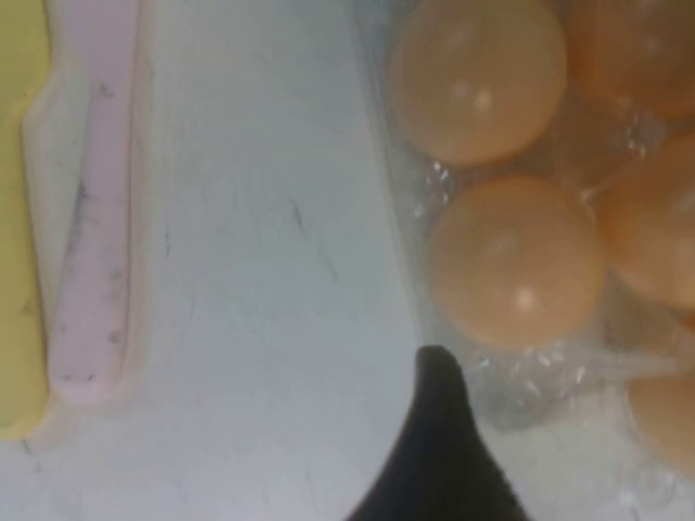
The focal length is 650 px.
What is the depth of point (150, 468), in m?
0.218
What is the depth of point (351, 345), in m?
0.216
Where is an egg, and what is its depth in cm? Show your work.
Location: (516, 262)
Edges: (429, 281), (599, 245)
Apparent span = √((599 - 429)² + (281 - 245)²) = 174 px
True span ≈ 4.3 cm
Depth = focal length × true span / apparent span = 650 × 4.3 / 174 = 16.1 cm
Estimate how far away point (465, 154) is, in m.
0.172
